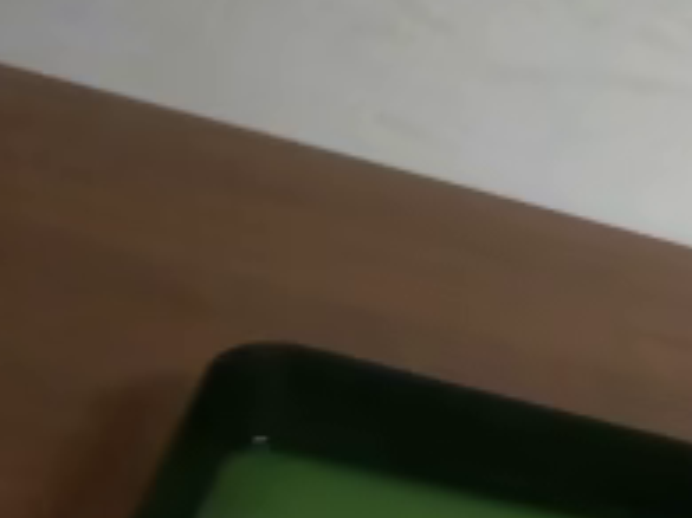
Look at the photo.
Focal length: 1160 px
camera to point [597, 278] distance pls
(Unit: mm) 558 mm
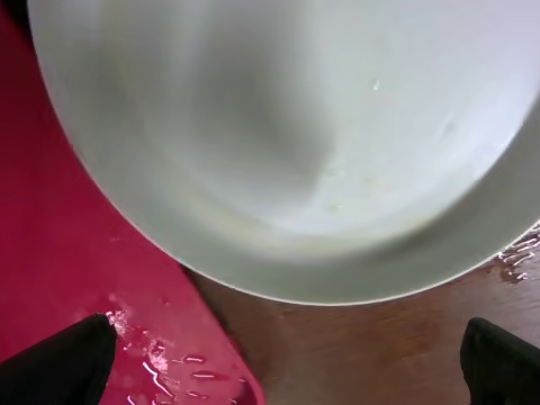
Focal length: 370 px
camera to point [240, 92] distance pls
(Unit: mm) 147 mm
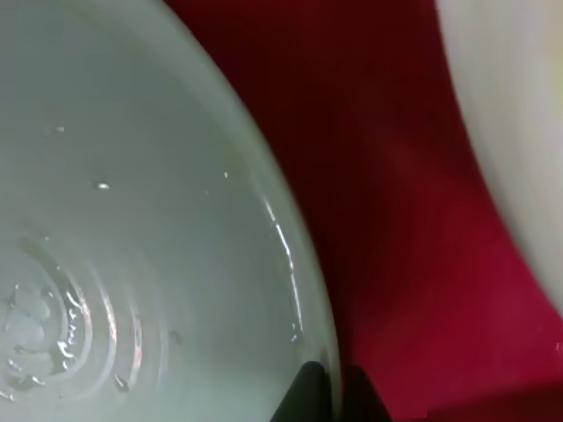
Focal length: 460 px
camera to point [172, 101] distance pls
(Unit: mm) 92 mm
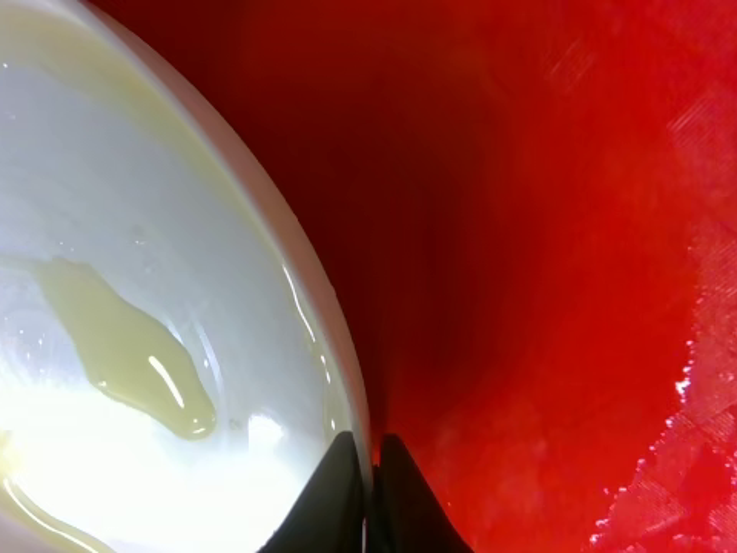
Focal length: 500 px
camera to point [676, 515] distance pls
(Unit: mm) 89 mm
